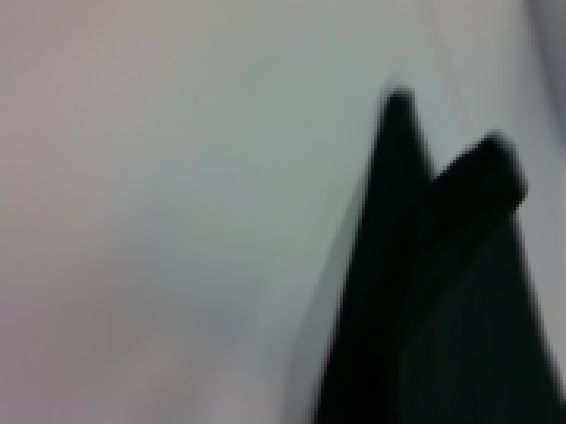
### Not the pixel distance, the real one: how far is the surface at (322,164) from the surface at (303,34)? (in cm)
5.7 cm

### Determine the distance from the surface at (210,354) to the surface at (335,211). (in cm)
9.8 cm

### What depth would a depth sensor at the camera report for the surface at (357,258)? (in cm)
24.7 cm

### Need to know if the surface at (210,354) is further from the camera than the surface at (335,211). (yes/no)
no

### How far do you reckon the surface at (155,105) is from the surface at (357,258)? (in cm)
12.9 cm

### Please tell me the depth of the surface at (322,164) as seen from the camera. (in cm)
22.9 cm

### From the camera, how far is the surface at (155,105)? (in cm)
15.2 cm

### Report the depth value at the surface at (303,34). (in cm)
23.2 cm

